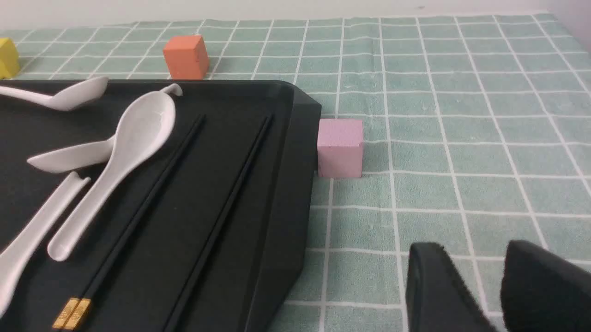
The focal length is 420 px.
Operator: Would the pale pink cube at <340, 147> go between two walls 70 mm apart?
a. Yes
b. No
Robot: a
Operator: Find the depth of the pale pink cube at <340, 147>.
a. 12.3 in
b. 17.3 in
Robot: a
